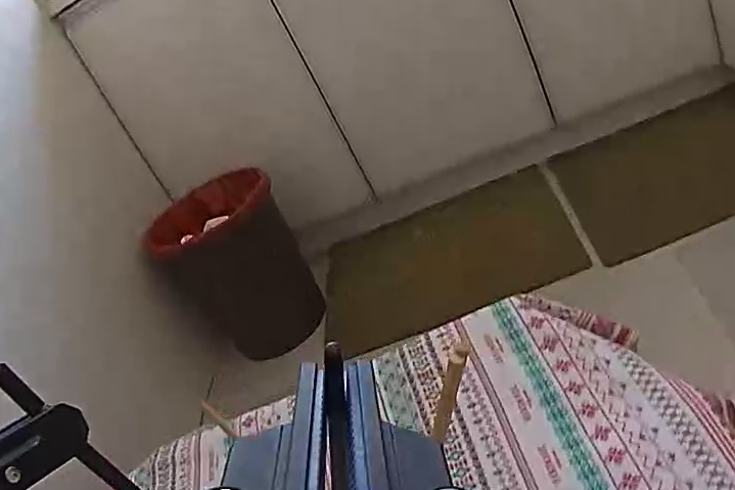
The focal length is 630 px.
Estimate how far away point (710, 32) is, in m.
1.082
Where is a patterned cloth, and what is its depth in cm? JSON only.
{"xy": [600, 422], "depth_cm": 46.3}
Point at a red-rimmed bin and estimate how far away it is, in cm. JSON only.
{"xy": [225, 242], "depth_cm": 105.0}
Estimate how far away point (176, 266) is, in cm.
108.3
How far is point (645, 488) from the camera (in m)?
0.390
